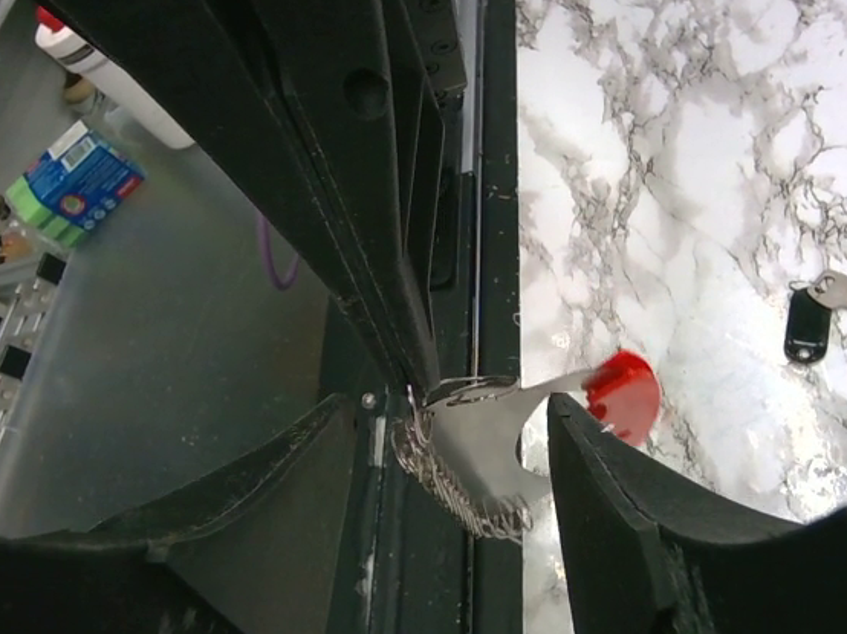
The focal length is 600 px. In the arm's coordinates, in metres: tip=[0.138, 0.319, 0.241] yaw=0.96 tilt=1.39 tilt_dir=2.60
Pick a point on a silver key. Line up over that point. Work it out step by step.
Silver key: pixel (834, 289)
Where the gripper would land: (492, 444)
Error right in the picture ~ 0.147 m
Error up in the picture ~ 0.131 m
Picture right, in the arm's axes = (cos(yaw), sin(yaw)) = (cos(0.96), sin(0.96)) = (0.574, 0.819)
Picture up, in the arm's axes = (-sin(yaw), cos(yaw)) = (-0.819, 0.574)
Move = error right * picture right + error up * picture up = 0.147 * (0.574, 0.819) + 0.131 * (-0.819, 0.574) = (-0.023, 0.196) m
Target = tip + move = (0.138, 0.319) + (-0.023, 0.196) = (0.115, 0.515) m
Distance to move = sqrt((-0.023)**2 + 0.196**2) = 0.197 m
Lined up to begin with (within 0.02 m)? 0.197 >= 0.02, so no
